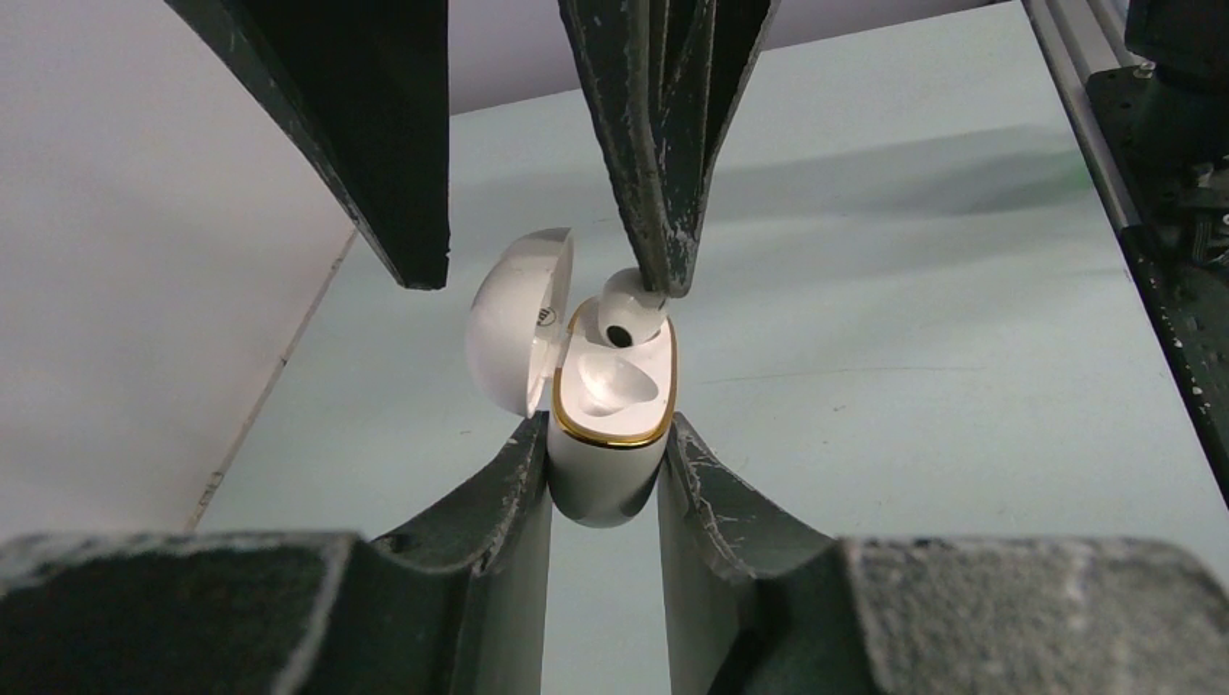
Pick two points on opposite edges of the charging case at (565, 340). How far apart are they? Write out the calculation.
Physical size ≈ 5.0 cm
Endpoints: (507, 251), (654, 477)
Size in pixels = √((654 - 507)² + (477 - 251)²) = 270 px
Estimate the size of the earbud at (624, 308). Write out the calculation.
Physical size ≈ 1.4 cm
Endpoints: (597, 308), (665, 308)
Size in pixels = 665 - 597 = 68 px
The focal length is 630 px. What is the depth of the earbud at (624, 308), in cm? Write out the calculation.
Distance from the camera = focal length × physical size / size in pixels = 630 × 1.4 / 68 = 13.0 cm
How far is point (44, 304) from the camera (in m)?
0.460
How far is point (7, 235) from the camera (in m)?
0.443
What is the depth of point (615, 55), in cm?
9.2
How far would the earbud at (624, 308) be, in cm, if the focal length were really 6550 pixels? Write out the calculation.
Distance from the camera = focal length × physical size / size in pixels = 6550 × 1.4 / 68 = 134.9 cm
